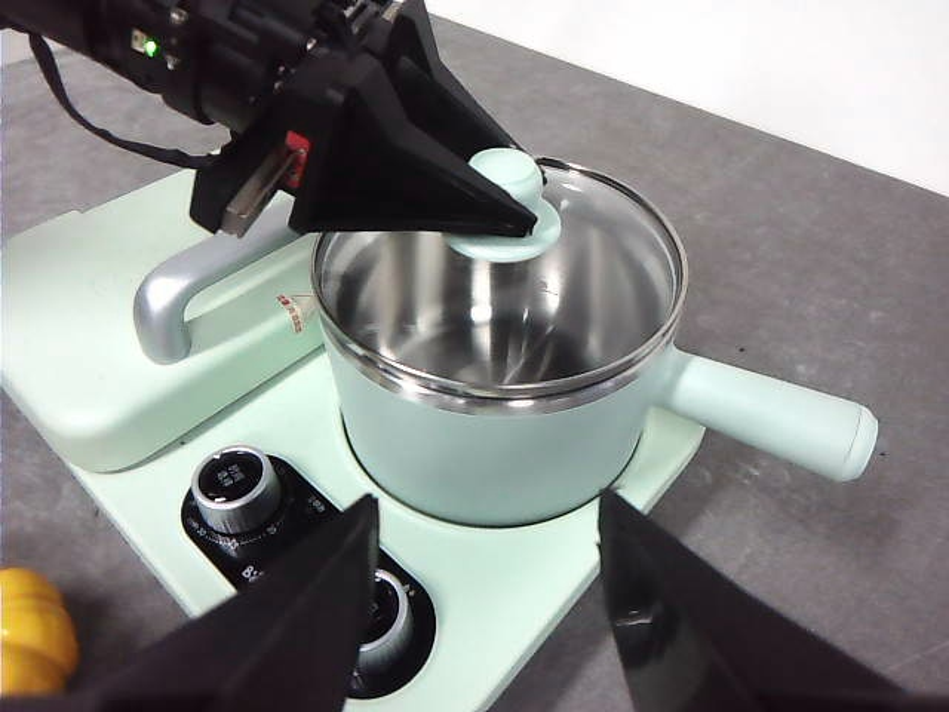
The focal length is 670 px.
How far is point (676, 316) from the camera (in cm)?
25.9
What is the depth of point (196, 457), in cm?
31.5
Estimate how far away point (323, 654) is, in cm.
9.3
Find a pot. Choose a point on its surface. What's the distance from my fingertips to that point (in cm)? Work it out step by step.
Where the fingertips would meet: pixel (491, 514), depth ≈ 12.3 cm
Pot: pixel (490, 447), depth ≈ 25.0 cm
Ahead = object depth − fingertip depth = 25.0 − 12.3 = 12.7 cm
Right of the fingertips ≈ 0.0 cm
Down from the fingertips ≈ 0.5 cm
Total distance = √(ahead² + right² + down²) = √(12.7² + 0.0² + 0.5²) = 12.7 cm
